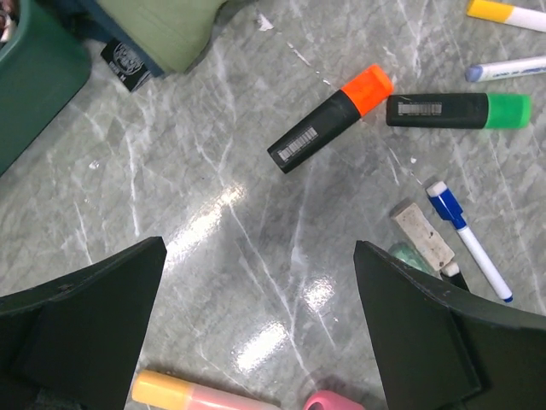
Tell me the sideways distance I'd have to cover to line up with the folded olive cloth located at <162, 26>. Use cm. Left: 7.7 cm.
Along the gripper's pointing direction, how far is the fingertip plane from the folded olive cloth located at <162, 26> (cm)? Approx. 17.7 cm.
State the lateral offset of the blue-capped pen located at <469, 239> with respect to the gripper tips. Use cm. Right: 16.1 cm.
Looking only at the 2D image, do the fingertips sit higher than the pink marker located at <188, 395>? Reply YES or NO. YES.
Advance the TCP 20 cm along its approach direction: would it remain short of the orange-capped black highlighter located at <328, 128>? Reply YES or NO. NO.
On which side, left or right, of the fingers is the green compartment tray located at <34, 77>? Left.
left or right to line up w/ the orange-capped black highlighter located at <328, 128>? Right.
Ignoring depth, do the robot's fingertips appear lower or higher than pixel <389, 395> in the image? Higher.
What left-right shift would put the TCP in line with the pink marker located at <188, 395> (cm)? Left: 5.9 cm.
